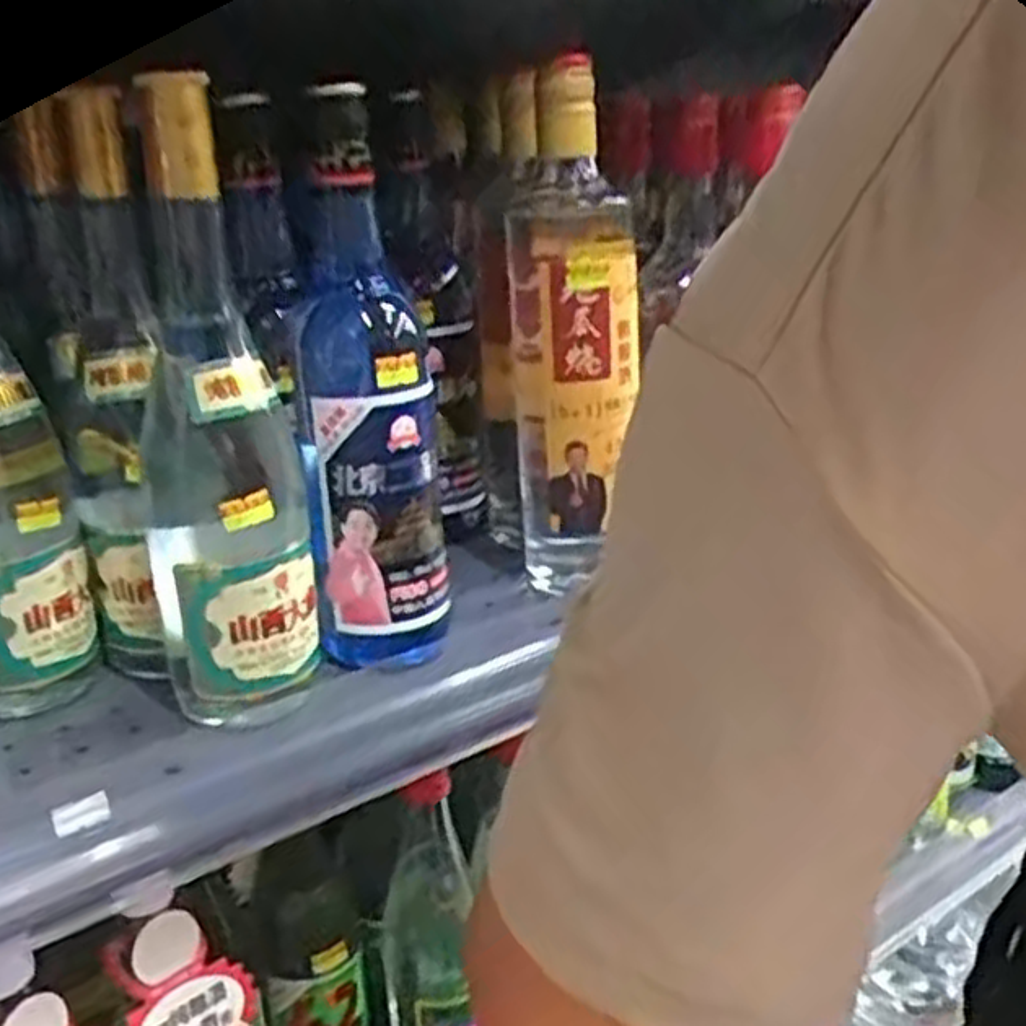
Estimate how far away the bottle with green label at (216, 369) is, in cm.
47.7
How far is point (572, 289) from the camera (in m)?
0.55
